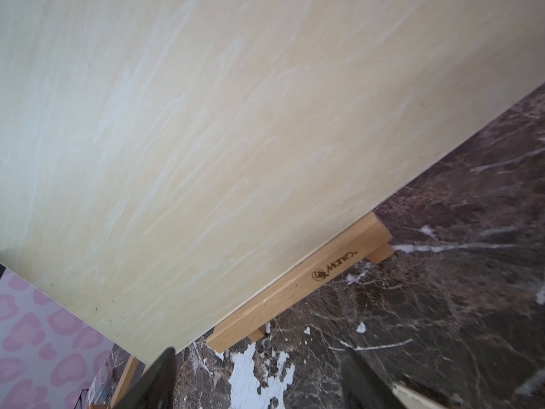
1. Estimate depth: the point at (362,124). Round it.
Roughly 15 cm.
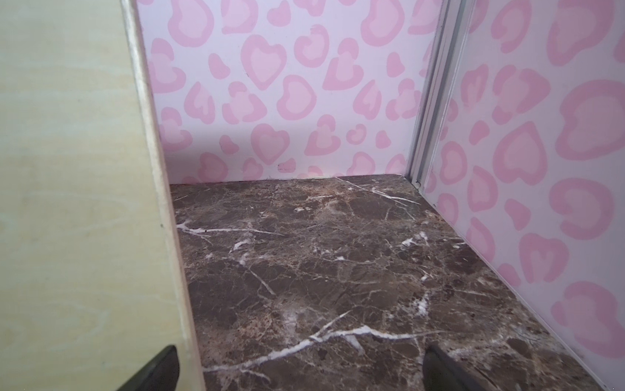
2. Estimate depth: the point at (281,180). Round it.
Roughly 46 cm.
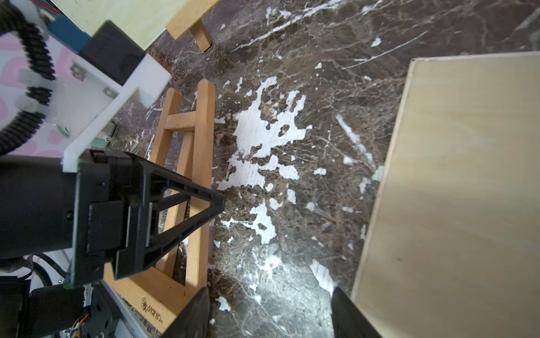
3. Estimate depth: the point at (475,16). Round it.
Roughly 14 cm.
